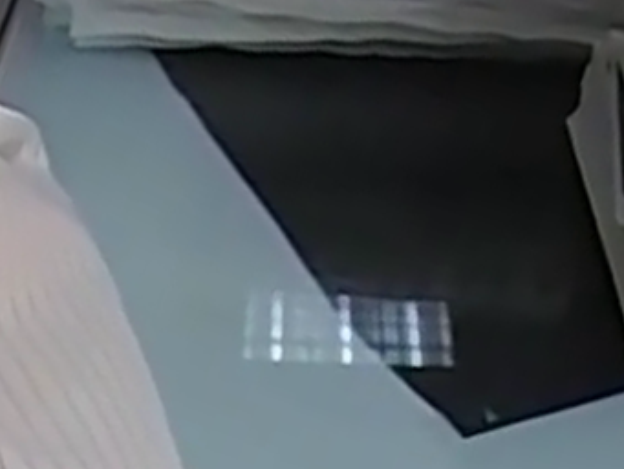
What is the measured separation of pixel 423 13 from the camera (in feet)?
1.733

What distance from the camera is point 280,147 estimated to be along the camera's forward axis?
21.04 inches

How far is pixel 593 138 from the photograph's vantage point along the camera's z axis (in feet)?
1.555

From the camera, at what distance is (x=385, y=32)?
53.4cm

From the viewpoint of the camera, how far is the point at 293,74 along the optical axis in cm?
54.3

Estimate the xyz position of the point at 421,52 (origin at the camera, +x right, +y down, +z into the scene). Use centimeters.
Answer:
(4.1, -6.7, 53.7)

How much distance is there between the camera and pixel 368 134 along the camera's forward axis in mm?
541

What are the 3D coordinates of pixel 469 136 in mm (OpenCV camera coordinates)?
(59, -37, 539)

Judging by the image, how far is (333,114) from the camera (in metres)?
0.540

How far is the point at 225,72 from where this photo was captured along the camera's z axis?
21.27 inches

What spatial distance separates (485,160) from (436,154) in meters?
0.021

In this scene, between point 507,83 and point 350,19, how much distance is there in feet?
0.206

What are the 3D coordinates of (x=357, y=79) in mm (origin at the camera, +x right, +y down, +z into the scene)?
(18, -58, 544)

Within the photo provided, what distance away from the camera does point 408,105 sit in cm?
54.2

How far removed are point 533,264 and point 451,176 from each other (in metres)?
0.049
